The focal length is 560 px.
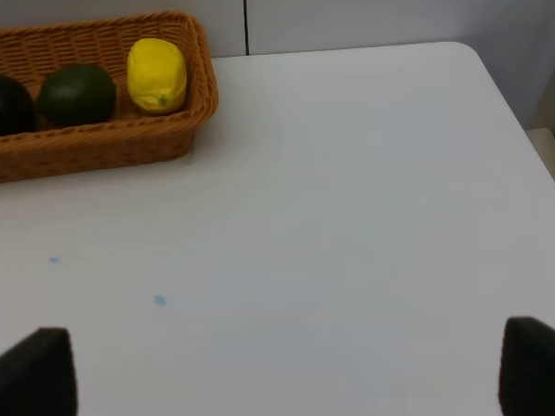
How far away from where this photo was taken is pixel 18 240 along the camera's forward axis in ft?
1.608

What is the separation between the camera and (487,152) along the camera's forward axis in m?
0.560

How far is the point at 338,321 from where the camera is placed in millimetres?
431

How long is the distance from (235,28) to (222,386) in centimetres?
41.8

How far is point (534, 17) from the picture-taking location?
686 mm

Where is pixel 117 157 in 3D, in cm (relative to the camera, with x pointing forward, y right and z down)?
(53.2, -15.2, -4.8)

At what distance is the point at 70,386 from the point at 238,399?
0.291 metres

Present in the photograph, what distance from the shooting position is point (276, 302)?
443 millimetres

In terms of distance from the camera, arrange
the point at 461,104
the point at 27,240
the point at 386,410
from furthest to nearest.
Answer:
the point at 461,104 > the point at 27,240 > the point at 386,410

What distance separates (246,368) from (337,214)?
167 millimetres

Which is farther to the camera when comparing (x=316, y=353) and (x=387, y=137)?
(x=387, y=137)

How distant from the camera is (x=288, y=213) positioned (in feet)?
1.668

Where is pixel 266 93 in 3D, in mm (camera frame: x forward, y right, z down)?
(632, -13, -129)

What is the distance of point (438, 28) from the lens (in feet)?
2.242

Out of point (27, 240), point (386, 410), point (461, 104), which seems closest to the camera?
point (386, 410)

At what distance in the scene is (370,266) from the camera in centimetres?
46.6

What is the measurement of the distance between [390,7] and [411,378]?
0.435m

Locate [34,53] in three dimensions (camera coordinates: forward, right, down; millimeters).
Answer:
(596, -257, -164)

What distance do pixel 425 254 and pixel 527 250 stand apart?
8.5 centimetres

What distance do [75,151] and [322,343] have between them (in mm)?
278

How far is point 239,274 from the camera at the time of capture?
18.21 inches

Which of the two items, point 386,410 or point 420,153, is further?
point 420,153

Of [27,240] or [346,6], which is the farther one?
[346,6]
